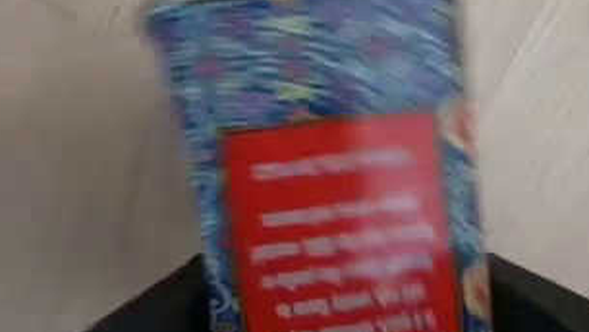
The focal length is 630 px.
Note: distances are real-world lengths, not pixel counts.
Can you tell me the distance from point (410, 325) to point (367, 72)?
31 millimetres

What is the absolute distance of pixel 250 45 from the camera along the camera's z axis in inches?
2.89

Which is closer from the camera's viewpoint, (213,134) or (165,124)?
(213,134)

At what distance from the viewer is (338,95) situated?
7.5cm

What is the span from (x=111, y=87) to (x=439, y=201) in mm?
91

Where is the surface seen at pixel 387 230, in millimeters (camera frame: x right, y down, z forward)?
(11, 8, 76)

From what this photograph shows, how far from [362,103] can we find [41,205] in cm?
9.4

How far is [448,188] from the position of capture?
3.04 inches

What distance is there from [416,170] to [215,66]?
0.089 ft

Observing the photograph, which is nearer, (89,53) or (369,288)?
(369,288)

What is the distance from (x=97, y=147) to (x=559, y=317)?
10.3cm

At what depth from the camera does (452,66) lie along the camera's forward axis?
0.254 ft

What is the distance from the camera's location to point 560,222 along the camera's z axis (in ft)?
0.502

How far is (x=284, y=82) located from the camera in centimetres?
7.4

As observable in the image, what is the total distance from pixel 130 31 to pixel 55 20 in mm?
17

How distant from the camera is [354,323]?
0.075 meters

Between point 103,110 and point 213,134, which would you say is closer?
point 213,134

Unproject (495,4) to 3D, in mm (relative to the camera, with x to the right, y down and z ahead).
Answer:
(48, -39, 152)

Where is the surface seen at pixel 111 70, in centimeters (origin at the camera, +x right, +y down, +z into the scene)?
(-4.2, -2.2, 14.2)

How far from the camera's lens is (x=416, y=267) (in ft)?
0.250

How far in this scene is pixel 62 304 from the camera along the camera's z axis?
0.460 feet
